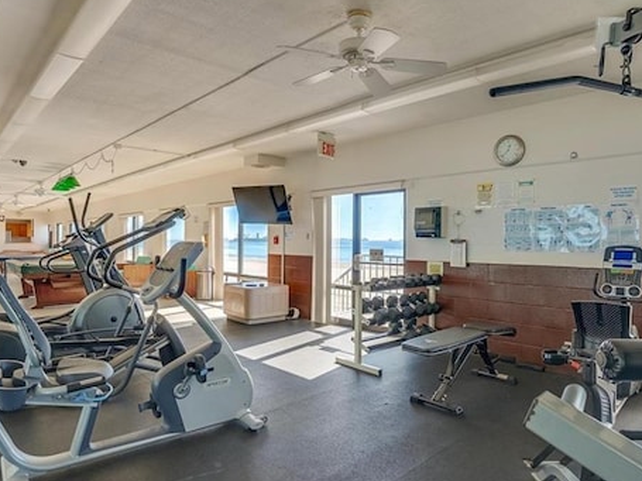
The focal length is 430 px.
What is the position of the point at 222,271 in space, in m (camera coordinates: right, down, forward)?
(-2.14, 0.68, 9.47)

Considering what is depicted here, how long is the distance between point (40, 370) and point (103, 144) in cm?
502

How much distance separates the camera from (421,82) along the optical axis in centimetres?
393

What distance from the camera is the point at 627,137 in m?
3.83

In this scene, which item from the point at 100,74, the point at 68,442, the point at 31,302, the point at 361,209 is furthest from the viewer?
the point at 31,302

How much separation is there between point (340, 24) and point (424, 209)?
2801 mm

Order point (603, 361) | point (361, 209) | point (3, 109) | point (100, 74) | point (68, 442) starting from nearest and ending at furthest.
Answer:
point (603, 361)
point (68, 442)
point (100, 74)
point (3, 109)
point (361, 209)

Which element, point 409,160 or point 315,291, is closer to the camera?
point 409,160

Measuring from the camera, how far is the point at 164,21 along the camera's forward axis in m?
2.96

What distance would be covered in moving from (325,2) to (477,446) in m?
3.00

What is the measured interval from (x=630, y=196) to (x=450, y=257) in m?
1.94

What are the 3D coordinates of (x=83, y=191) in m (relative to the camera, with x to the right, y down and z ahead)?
(-6.64, -1.38, 12.42)

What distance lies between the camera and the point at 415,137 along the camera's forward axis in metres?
5.53

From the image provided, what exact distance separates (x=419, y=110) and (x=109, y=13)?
3177mm

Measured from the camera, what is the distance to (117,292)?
464cm

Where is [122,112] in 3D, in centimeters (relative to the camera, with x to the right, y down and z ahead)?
(-222, -144, 496)

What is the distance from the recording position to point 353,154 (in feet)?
20.7

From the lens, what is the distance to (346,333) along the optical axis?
20.1 ft

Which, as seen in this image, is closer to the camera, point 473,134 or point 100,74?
point 100,74

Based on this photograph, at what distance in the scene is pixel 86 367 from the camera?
252 centimetres

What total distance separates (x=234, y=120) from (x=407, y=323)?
3175 millimetres

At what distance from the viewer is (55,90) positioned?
152 inches

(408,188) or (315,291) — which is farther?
(315,291)
